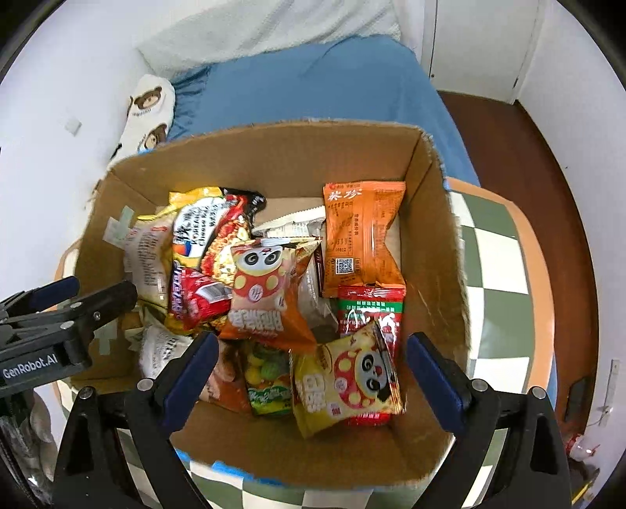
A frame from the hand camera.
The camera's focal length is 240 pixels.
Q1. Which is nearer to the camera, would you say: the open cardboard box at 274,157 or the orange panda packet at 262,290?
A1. orange panda packet

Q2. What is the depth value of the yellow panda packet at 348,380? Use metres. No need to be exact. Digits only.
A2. 0.16

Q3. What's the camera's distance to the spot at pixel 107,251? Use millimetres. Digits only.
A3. 210

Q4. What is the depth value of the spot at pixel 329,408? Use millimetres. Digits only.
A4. 154

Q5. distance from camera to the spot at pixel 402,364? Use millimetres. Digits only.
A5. 190

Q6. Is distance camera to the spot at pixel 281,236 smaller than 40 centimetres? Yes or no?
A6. Yes

